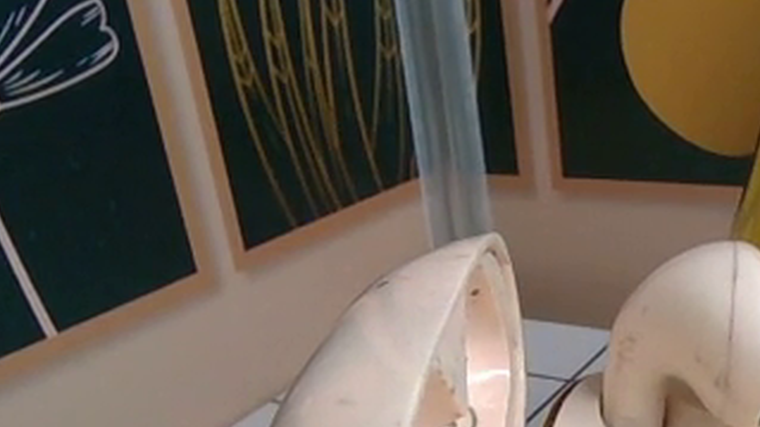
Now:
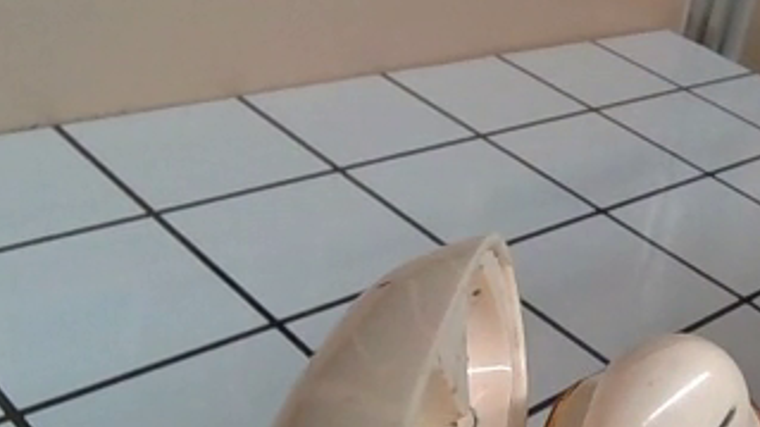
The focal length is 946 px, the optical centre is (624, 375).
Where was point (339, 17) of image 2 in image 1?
out of view
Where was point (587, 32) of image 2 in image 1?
hidden
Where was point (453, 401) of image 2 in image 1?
moved
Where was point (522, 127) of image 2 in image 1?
out of view
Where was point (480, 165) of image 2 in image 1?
out of view
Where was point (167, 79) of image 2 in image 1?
out of view
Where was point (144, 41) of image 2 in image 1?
out of view
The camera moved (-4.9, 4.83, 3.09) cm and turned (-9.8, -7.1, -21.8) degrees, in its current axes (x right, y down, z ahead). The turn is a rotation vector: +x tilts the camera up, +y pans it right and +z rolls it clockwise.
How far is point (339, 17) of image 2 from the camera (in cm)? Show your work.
Match in image 1: out of view, so can't triangulate
Estimated depth ≈ 56.4 cm
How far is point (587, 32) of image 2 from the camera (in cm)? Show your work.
Match in image 1: hidden, so can't triangulate
Estimated depth ≈ 73.6 cm
